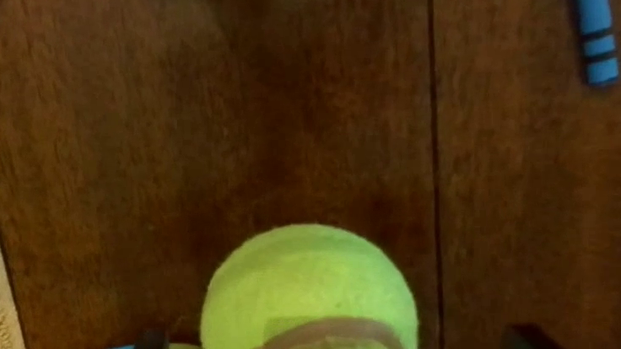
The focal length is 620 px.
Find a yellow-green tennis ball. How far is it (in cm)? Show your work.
Position in the image: (309, 308)
Edge pixels: (201, 331), (416, 331)
Span in pixels = 416 - 201 = 215 px
Physical span: about 5.7 cm
Depth = focal length * physical span / span in pixels = 620 * 5.7 / 215 = 16.4 cm
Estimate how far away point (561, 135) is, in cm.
19.5
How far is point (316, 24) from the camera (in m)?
0.188
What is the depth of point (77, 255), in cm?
21.2
